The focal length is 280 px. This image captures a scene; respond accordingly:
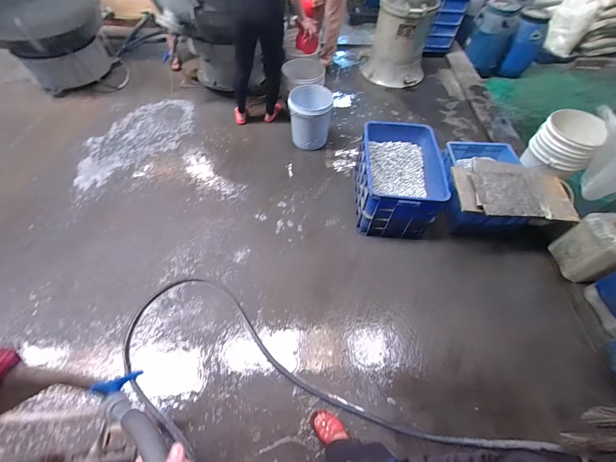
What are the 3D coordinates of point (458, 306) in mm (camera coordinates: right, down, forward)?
(811, 405, 1515)

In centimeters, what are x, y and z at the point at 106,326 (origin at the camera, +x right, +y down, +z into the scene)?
(-103.7, 49.1, 144.8)

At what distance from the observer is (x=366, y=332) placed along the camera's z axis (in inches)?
56.24

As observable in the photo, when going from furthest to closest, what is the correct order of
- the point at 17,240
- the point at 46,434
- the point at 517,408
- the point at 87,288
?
1. the point at 17,240
2. the point at 87,288
3. the point at 517,408
4. the point at 46,434

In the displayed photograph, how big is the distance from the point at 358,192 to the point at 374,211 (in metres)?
0.257

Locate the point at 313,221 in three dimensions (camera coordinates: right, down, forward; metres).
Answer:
(0.037, -0.061, 1.817)

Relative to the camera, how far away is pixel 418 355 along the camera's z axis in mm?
1415

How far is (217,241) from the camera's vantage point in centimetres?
175.7

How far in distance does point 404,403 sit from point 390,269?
2.186ft

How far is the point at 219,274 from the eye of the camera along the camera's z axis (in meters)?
1.632

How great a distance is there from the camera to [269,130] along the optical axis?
7.856ft

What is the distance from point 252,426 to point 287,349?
344 millimetres

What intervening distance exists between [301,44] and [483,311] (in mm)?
2034

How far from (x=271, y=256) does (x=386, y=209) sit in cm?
72.6

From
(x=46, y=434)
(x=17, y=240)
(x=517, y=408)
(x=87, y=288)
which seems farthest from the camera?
(x=17, y=240)

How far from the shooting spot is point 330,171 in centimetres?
212.6

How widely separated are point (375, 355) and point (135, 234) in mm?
1585

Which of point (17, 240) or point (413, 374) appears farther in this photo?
point (17, 240)

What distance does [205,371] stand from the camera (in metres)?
1.346

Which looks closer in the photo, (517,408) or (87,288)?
(517,408)

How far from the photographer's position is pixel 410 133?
1.815m

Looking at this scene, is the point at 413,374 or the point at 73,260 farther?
the point at 73,260

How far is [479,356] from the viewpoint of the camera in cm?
146.5
